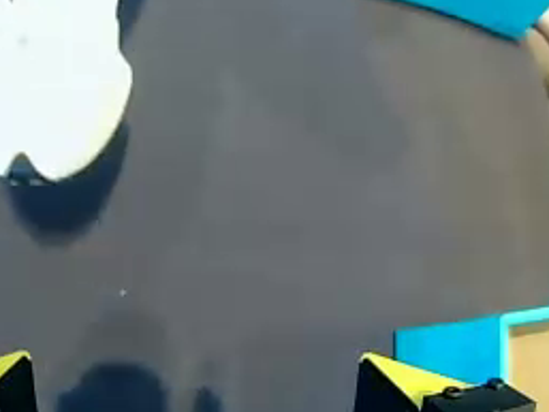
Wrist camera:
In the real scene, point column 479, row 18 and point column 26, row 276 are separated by 25.4 in, point to point.
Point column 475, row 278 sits 17.6 in from the camera.
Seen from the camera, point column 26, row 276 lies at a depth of 12.5 in.
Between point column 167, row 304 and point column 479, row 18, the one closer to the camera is point column 167, row 304.
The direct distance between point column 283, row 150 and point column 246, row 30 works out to 5.5 in.
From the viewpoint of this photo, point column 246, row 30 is 17.7 in away.
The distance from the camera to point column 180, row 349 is 13.4 in.
